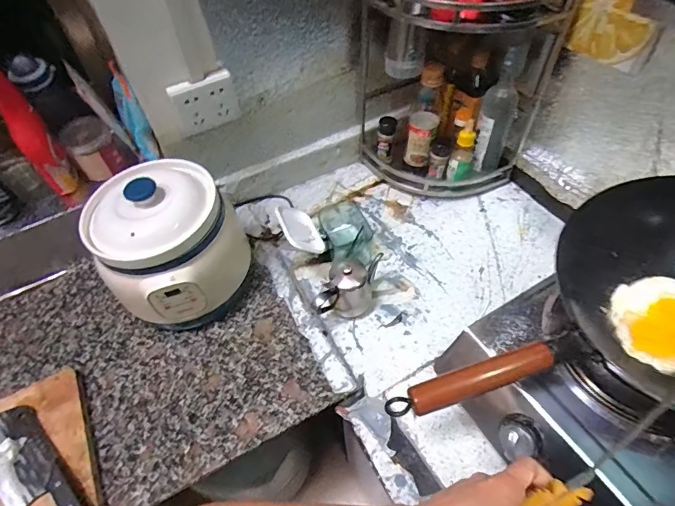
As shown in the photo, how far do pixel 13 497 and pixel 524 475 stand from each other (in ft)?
2.101

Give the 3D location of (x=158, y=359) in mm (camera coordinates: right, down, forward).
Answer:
(-301, 178, 688)

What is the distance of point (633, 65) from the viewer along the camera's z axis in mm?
632

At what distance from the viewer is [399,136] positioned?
2.992 feet

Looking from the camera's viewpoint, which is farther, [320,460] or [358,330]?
[320,460]

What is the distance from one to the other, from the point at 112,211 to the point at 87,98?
23.4 centimetres

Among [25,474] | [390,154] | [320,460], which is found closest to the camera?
[25,474]

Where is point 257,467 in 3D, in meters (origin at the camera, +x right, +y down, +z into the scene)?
(-0.148, 0.399, 0.766)

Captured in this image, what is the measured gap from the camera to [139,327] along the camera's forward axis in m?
0.720

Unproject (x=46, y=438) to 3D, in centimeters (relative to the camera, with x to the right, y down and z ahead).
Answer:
(-42.1, 26.9, 58.9)

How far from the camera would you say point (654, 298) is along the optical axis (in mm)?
545

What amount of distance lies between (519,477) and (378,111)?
30.46 inches

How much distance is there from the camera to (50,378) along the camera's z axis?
64.1 centimetres

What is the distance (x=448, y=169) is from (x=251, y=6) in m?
0.478

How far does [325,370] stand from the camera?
2.181 feet

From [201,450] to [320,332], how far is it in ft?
0.830

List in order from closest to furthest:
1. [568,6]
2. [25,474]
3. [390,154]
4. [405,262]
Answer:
[25,474] < [568,6] < [405,262] < [390,154]

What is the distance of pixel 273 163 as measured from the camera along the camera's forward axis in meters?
0.867

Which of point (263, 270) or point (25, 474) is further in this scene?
point (263, 270)

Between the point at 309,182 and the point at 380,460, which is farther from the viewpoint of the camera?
the point at 309,182

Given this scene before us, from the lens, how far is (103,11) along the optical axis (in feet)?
1.896

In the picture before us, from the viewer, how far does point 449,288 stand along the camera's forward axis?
2.518ft

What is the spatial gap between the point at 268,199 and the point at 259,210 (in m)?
0.040
